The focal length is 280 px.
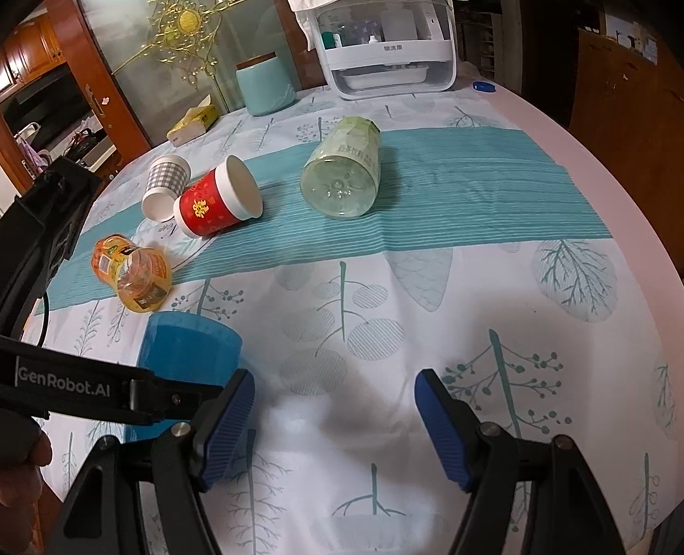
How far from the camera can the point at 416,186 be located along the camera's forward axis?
0.260 meters

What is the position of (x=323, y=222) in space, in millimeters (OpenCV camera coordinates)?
(-16, -50, 252)

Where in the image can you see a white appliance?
[388, 39]

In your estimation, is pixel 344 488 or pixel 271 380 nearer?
pixel 344 488

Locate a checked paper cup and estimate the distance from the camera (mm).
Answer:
[166, 185], 303 mm

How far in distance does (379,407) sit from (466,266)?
0.120 meters

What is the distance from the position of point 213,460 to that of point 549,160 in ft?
1.365

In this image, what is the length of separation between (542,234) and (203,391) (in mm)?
273

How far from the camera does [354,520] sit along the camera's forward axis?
0.355ft

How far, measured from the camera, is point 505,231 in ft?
0.678

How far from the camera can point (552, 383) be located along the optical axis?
0.424ft

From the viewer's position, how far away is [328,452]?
0.136m

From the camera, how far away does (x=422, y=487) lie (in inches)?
4.48

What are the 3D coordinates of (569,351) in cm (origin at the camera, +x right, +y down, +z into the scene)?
(15.4, 4.5, 13.7)

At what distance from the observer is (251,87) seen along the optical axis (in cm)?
46.0

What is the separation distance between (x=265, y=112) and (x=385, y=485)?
634 millimetres

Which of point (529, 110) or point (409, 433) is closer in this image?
point (409, 433)

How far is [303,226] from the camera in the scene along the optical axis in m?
0.255

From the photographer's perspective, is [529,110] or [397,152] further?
[529,110]
